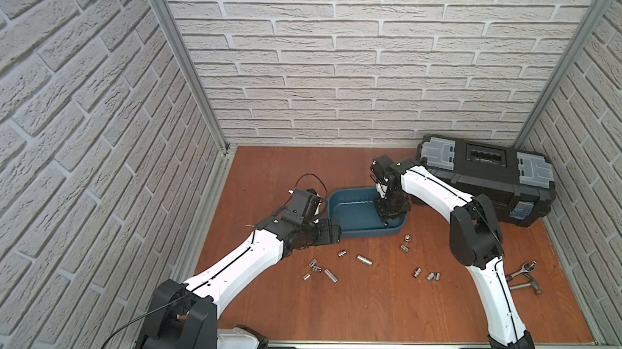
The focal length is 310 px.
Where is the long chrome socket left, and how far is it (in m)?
(329, 273), 0.892 m
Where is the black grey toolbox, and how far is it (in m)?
(511, 176), 0.912 m
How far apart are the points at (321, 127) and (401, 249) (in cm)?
56.2
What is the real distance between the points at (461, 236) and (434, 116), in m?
0.67
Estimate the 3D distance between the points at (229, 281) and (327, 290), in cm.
44.8
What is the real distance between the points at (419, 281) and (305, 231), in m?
0.40
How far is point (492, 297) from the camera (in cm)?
63.3
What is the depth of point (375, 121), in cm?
117.7
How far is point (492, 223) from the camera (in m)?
0.62
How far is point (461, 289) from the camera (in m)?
0.88
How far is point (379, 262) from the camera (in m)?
0.93
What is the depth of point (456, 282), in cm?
89.4
